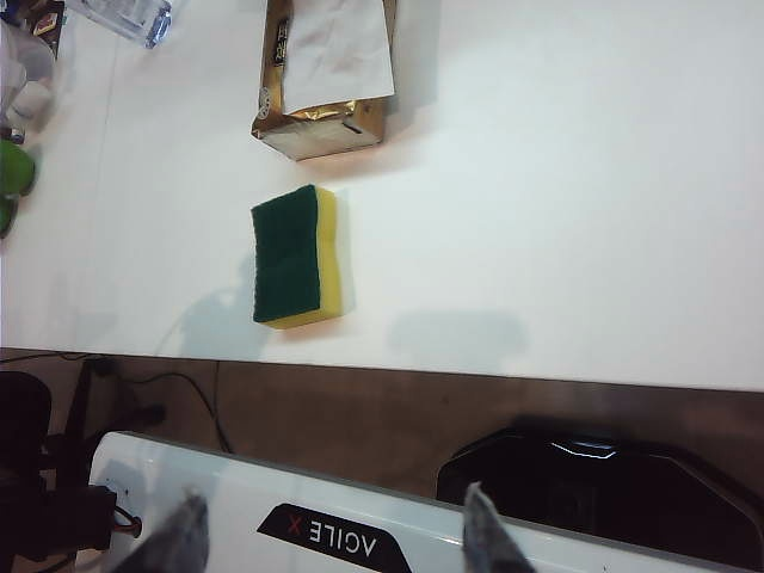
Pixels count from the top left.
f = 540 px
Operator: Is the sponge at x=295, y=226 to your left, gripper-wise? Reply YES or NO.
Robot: YES
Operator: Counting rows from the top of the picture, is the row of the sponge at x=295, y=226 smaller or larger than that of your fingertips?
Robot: smaller
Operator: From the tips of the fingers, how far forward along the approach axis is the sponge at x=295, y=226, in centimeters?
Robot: 32.8
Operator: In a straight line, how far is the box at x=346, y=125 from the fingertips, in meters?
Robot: 0.348
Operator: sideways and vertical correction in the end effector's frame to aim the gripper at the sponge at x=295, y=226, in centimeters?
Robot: left 7.2, down 10.4
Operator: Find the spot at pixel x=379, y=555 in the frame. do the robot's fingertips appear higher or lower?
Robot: higher
